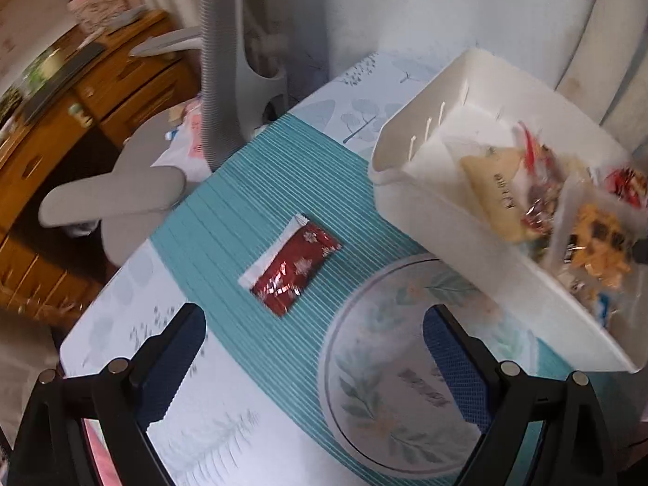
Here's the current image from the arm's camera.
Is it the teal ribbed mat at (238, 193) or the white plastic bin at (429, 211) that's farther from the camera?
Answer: The teal ribbed mat
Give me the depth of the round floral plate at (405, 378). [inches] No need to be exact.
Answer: Approx. 8 inches
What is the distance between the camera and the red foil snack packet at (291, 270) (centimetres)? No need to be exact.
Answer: Approx. 24 centimetres
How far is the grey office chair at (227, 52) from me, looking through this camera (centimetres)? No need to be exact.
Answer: Approx. 25 centimetres
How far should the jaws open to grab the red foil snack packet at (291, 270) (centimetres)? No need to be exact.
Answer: Approx. 4 centimetres
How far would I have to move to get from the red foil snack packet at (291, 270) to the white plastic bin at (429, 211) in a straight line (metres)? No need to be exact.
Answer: Approx. 0.12 metres
